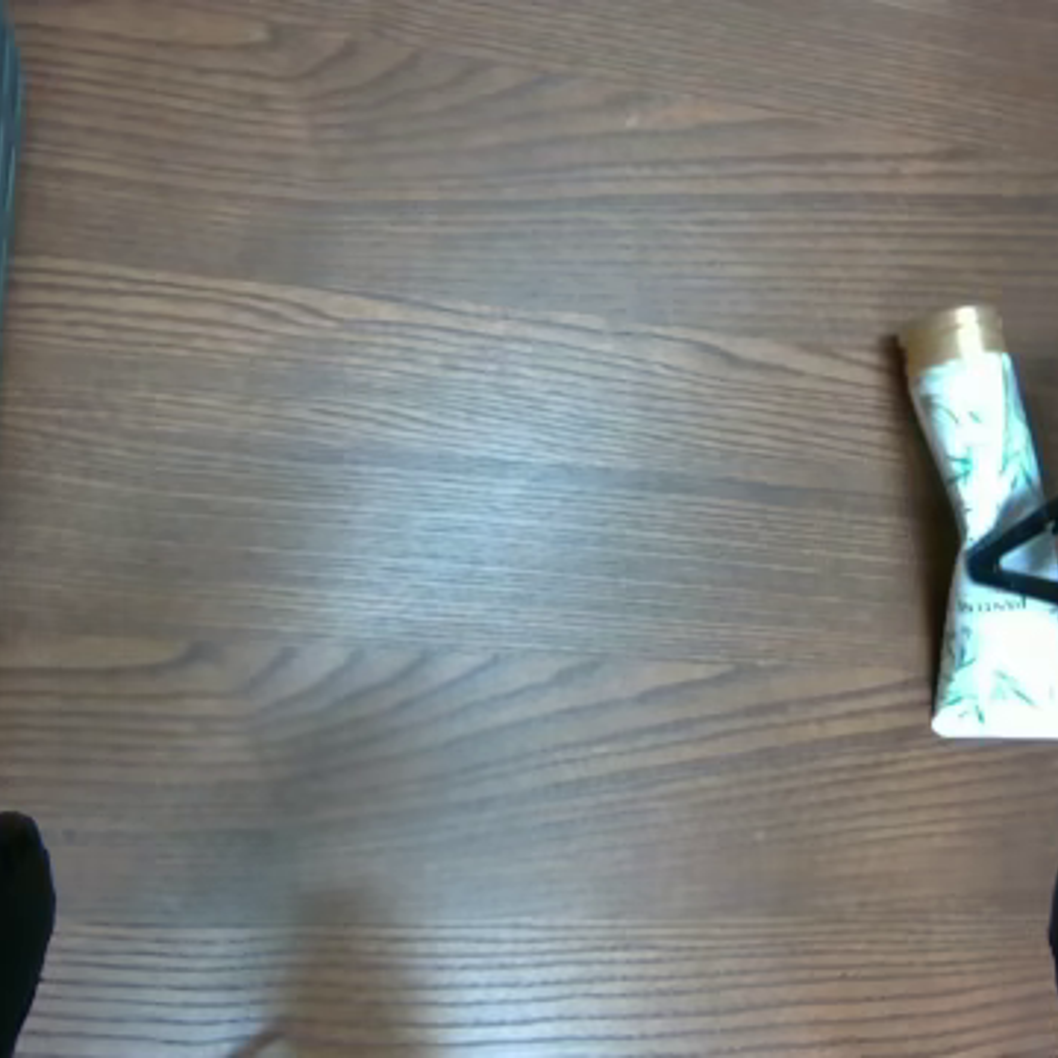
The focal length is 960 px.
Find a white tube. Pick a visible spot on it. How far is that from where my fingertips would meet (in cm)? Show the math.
Where the fingertips would meet: pixel (527, 869), depth ≈ 9.5 cm
White tube: pixel (1012, 677), depth ≈ 45.3 cm
Ahead = object depth − fingertip depth = 45.3 − 9.5 = 35.8 cm
Right of the fingertips ≈ 22.7 cm
Down from the fingertips ≈ 3.5 cm
Total distance = √(ahead² + right² + down²) = √(35.8² + 22.7² + 3.5²) = 42.5 cm
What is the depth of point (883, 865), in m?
0.478
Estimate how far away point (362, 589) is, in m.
0.432
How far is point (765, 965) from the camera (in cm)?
46.2
